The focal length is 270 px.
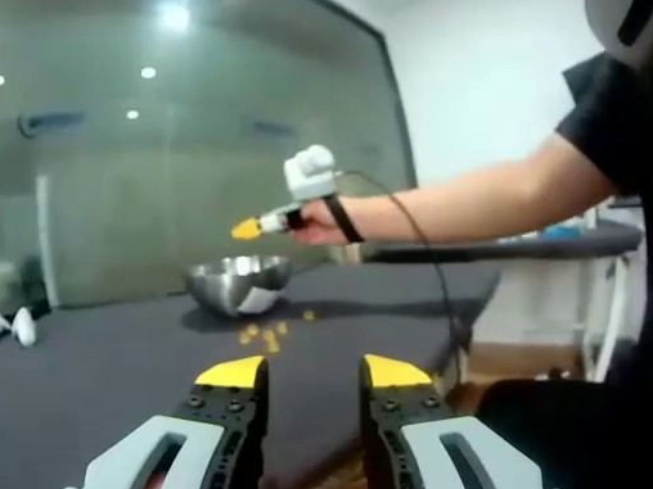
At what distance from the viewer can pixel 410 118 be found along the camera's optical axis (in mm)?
1630

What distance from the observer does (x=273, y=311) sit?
1.551 feet

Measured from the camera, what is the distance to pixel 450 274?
1.930 ft

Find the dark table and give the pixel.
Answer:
[88,379]

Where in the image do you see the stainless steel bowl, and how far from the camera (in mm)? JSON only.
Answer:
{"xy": [237, 284], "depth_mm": 382}

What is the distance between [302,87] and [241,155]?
0.473 metres

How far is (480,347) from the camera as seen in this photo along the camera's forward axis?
1.527m

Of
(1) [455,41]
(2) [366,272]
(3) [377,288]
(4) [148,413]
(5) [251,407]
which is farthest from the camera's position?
(1) [455,41]

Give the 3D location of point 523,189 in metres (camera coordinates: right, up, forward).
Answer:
(0.233, 0.061, 0.254)

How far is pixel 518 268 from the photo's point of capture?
1.323 m

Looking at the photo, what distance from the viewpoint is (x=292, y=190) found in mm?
396

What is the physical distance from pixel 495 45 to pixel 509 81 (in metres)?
0.268

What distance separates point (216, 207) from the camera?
82.4 centimetres

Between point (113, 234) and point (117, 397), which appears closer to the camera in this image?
point (117, 397)

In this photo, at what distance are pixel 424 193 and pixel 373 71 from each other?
5.007 ft

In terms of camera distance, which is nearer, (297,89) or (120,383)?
(120,383)

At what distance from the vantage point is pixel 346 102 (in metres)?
1.265

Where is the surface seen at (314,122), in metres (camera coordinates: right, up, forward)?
(-0.051, 0.536, 1.115)

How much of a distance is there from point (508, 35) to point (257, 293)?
6.362 ft
